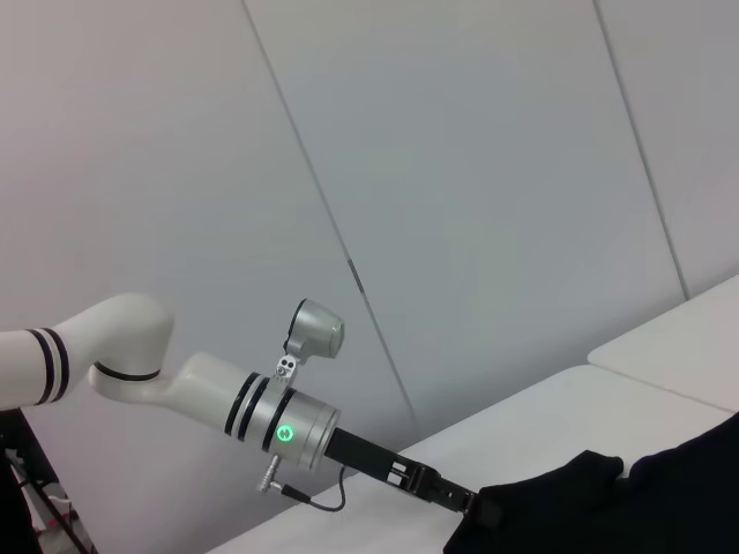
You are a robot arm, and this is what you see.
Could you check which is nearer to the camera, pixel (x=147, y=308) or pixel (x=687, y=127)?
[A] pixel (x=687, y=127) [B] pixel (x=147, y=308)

B

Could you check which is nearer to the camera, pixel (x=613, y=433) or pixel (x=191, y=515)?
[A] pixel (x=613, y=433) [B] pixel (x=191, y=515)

A

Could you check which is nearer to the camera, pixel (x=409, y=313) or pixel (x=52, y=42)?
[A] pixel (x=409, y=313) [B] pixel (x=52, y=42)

B

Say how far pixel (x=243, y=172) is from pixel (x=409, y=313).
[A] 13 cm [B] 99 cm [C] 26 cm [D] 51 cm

C

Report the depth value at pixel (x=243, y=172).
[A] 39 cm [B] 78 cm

B

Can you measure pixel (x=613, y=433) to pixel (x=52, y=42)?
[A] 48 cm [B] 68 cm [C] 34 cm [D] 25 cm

B

